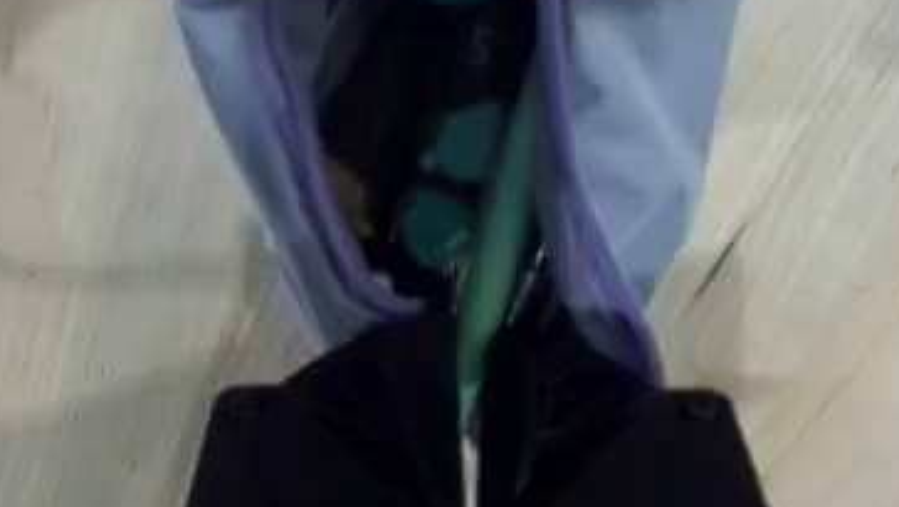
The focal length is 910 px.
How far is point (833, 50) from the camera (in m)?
0.254
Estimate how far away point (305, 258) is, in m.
0.197
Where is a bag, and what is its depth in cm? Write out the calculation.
Location: (327, 3)
Edge pixels: (194, 57), (715, 114)
Size in the image = √((715 - 194)² + (114 - 57)²) = 524 px
Real size ≈ 11.2 cm
Distance = focal length · real size / size in the image = 910 · 11.2 / 524 = 19.5 cm
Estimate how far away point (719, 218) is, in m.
0.276
